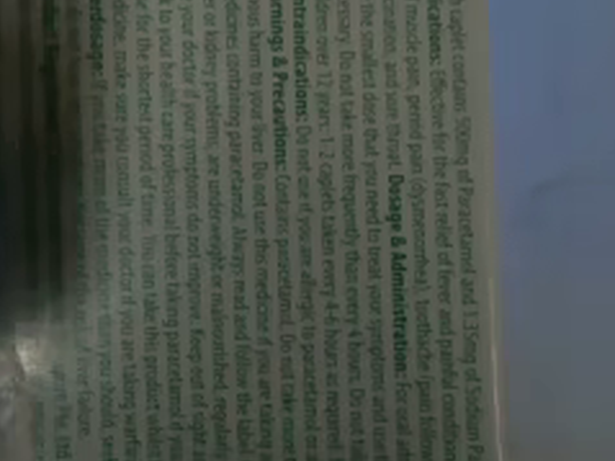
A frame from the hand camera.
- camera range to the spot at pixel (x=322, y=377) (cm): 7.4
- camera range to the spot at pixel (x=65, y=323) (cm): 7.0
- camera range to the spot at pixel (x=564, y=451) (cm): 20.9
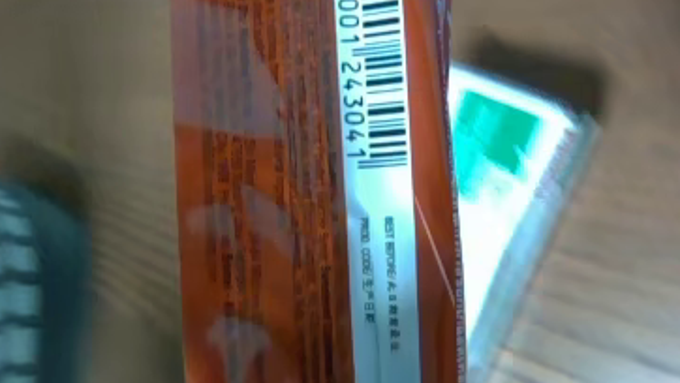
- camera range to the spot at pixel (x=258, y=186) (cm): 7.4
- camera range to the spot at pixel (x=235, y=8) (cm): 7.7
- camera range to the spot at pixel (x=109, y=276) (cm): 43.7
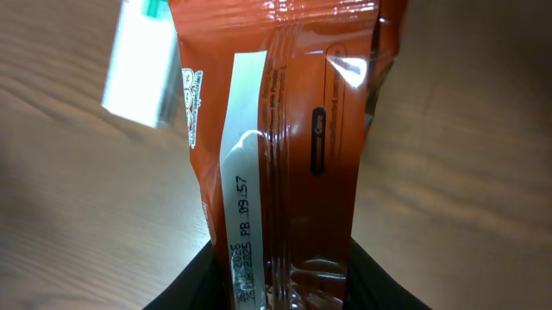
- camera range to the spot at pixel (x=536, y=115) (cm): 22.0
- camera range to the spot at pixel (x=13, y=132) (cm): 28.6
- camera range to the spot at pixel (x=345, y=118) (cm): 6.2
